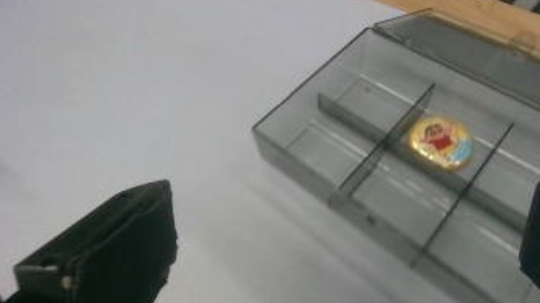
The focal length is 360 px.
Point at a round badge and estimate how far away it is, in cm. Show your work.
Position in the image: (439, 139)
Endpoints: (412, 126), (469, 154)
Size in the image = sqrt((469 - 412)^2 + (154 - 126)^2) = 64 px
Actual size: about 4.4 cm
Distance = focal length * actual size / size in the image = 360 * 4.4 / 64 = 24.8 cm
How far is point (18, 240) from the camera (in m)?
0.235
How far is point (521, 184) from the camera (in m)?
0.234
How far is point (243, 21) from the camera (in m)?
0.344
